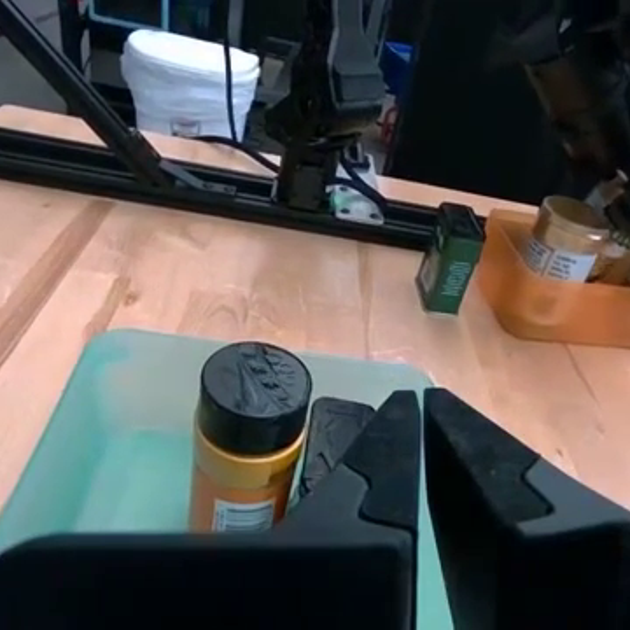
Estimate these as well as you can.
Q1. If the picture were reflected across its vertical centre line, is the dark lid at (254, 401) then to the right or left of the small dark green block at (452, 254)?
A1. right

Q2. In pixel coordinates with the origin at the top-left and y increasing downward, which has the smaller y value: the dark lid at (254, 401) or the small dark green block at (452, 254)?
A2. the small dark green block

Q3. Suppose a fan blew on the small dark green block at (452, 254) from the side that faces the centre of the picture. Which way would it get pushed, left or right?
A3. right

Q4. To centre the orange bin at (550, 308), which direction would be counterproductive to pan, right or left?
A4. left

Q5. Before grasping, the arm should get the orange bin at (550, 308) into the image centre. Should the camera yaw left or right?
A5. right

